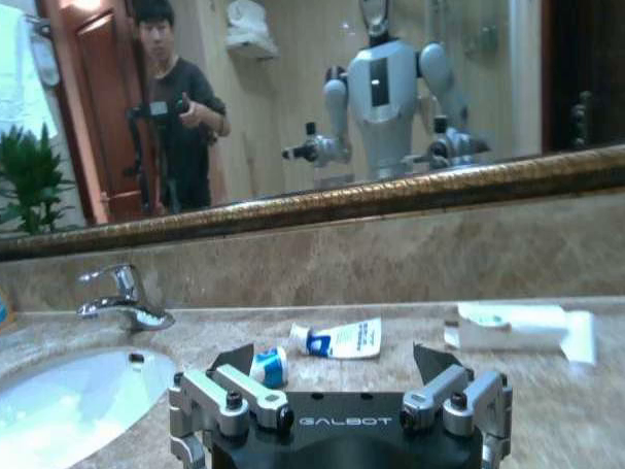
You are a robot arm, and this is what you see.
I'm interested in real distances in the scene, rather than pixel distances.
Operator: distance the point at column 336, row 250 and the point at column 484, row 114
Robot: 224.4 centimeters or so.
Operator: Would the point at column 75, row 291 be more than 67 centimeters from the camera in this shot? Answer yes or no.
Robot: Yes.
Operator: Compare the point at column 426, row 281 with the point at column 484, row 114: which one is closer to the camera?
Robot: The point at column 426, row 281 is nearer the lens.
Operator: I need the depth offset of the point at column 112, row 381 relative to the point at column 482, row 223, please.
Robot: Something like 15.0 centimeters.
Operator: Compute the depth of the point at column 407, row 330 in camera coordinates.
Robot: It's roughly 54.9 centimeters from the lens.
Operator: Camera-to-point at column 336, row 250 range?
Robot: Its depth is about 65.6 centimeters.
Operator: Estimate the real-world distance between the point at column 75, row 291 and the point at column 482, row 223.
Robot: I'd say 103.8 centimeters.
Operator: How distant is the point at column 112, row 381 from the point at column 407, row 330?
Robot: Approximately 61.4 centimeters.
